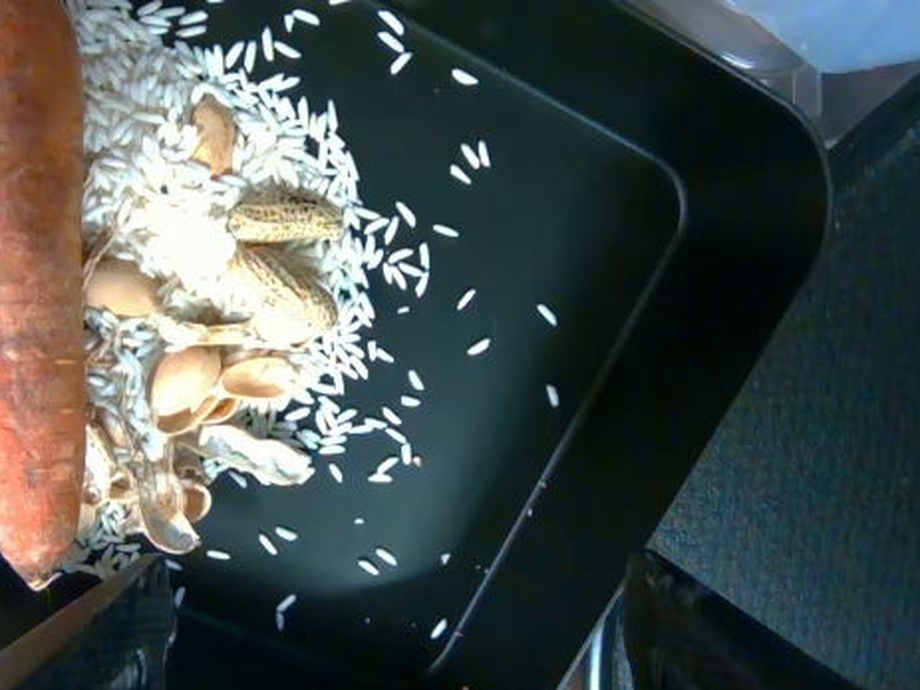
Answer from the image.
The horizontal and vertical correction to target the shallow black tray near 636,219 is 59 mm to the right and 32 mm up.
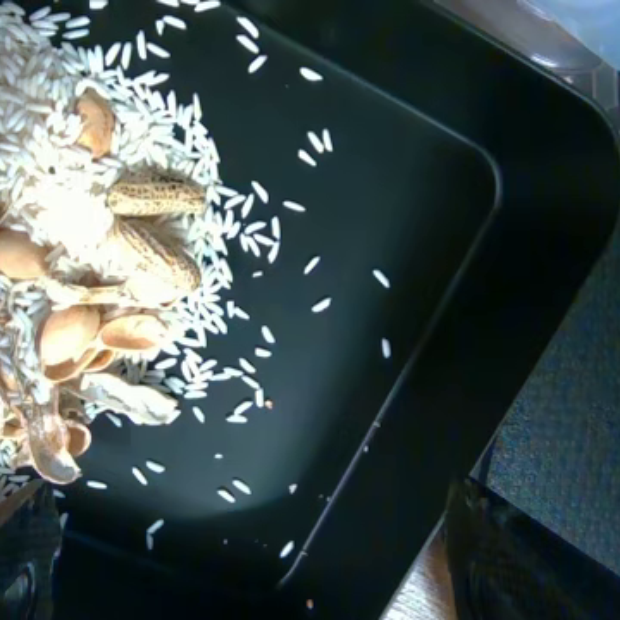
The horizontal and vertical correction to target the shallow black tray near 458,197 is 59 mm to the right and 30 mm up.
